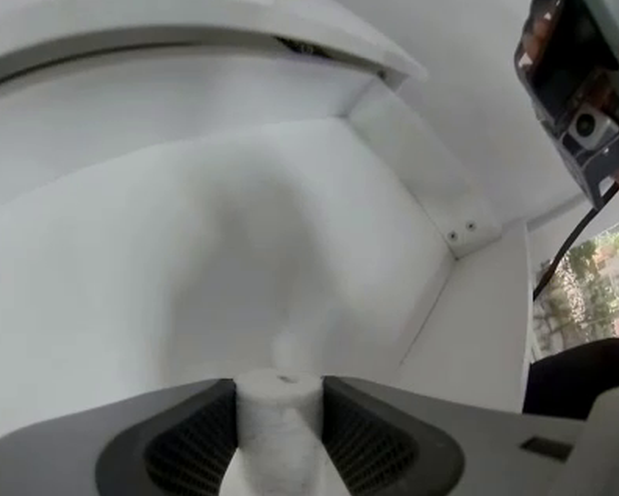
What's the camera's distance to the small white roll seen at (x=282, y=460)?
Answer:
roughly 7.5 cm
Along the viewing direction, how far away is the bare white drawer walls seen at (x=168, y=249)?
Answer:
roughly 13.4 cm
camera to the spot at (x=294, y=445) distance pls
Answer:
roughly 7.7 cm
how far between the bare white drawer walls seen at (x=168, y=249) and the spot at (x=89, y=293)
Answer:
roughly 5.5 cm
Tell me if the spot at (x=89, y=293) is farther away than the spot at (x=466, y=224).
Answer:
no
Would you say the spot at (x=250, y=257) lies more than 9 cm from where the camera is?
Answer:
yes
